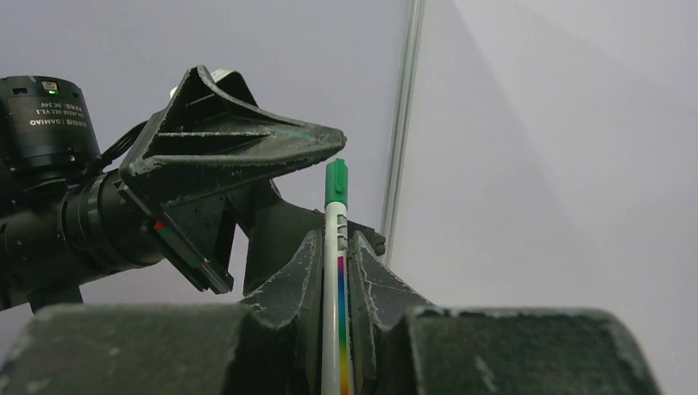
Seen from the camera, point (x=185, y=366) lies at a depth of 31 millimeters.
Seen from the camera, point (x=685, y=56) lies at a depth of 540 millimeters.
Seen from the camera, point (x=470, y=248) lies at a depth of 828 millimeters.
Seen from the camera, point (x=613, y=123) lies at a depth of 609 millimeters.
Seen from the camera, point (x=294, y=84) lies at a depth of 761 millimeters.
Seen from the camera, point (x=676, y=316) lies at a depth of 566 millimeters.
